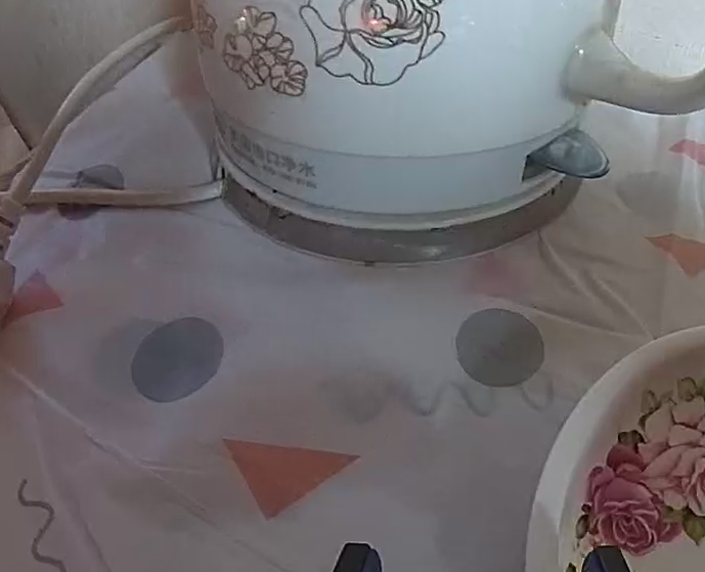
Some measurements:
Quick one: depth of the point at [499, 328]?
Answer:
Its depth is about 195 mm.
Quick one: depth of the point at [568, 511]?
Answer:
Its depth is about 137 mm.
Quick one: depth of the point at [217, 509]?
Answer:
Its depth is about 162 mm.
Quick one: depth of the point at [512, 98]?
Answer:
Its depth is about 176 mm.
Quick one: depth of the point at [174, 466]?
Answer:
Its depth is about 171 mm.
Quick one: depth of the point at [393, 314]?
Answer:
Its depth is about 201 mm.
